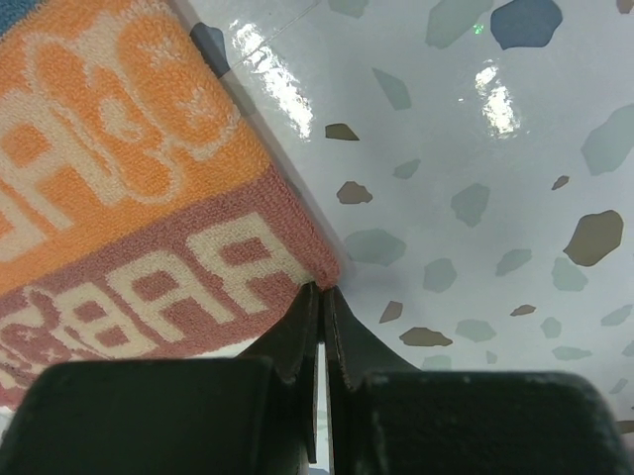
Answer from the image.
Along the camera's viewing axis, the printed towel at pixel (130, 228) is 5 in out.
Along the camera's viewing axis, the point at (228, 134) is 5 in out.
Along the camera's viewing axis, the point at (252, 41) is 4 in out.
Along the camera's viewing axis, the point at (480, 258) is 5 in out.
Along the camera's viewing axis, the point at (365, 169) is 5 in out.
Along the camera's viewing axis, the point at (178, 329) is 7 in out.
